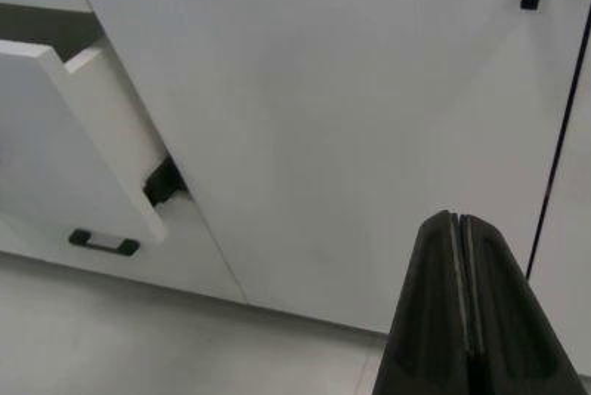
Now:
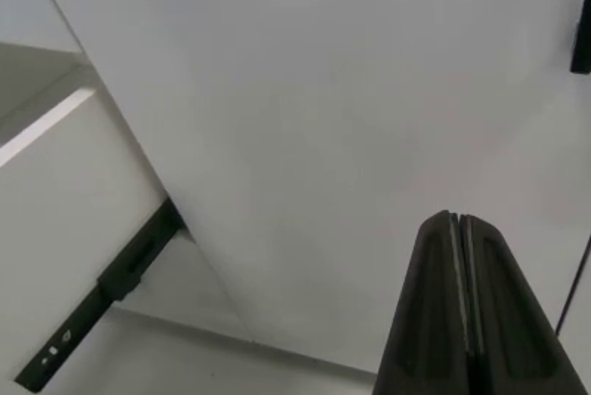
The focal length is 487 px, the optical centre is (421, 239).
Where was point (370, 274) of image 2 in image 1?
[356, 225]
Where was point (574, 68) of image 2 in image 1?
[523, 5]
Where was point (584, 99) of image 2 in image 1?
[534, 38]
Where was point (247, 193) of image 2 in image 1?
[241, 147]
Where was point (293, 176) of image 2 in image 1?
[283, 128]
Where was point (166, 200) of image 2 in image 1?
[167, 158]
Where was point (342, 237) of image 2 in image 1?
[329, 188]
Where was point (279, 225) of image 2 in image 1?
[272, 179]
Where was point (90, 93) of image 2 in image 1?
[97, 53]
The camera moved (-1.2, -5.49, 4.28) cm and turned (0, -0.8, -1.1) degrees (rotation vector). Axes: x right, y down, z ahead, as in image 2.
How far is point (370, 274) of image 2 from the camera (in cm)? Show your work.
Same point in image 1: (356, 225)
Lens distortion: small
Without the rotation = (356, 225) rotated by (0, 0.8, 1.1) degrees = (363, 224)
Disparity in y = 224 − 274 = -50 px
Pixels from centre = 224 − 239 = -15 px
Depth = (focal length × move down − pixels from centre × move ahead) / disparity = (487 × (-5.49) − (-15) × 4.28) / (-50) = (-2673.63 − (-64.2)) / (-50) = -2609.43 / (-50) = 52.2 cm
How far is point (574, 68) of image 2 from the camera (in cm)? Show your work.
Same point in image 1: (523, 5)
Lens distortion: small
Without the rotation = (523, 5) rotated by (0, 0.8, 1.1) degrees = (535, 6)
Disparity in y = 6 − 68 = -62 px
Pixels from centre = 6 − 239 = -233 px
Depth = (focal length × move down − pixels from centre × move ahead) / disparity = (487 × (-5.49) − (-233) × 4.28) / (-62) = (-2673.63 − (-997.24)) / (-62) = -1676.39 / (-62) = 27.0 cm
